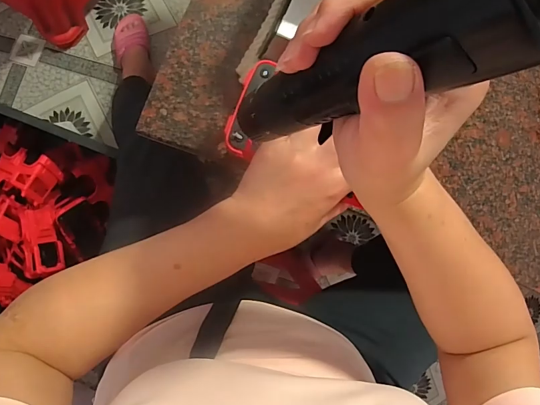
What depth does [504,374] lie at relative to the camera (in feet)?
0.852

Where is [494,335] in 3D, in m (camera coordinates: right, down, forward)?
(0.169, 0.094, 0.262)

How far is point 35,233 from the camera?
744 millimetres

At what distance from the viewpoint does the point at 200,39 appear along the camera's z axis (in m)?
0.391

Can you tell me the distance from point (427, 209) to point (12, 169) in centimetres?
78.4

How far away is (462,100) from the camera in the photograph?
0.149 metres

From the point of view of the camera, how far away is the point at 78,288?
27.1cm

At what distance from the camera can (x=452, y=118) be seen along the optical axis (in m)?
0.152

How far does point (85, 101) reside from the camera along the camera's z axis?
1.003 meters

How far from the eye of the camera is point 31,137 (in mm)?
824

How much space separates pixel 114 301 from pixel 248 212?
0.119 m

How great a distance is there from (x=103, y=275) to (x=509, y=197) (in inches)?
19.04

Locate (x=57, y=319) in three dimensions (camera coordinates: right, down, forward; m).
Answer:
(-0.150, 0.081, 0.255)

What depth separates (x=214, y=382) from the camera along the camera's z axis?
233 millimetres

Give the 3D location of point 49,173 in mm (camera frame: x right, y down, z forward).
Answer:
(-429, -64, 724)
